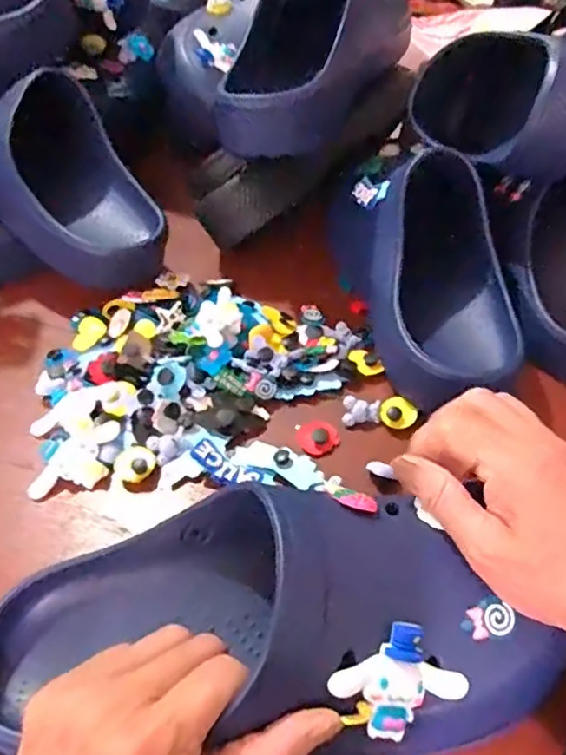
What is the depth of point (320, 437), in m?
0.39
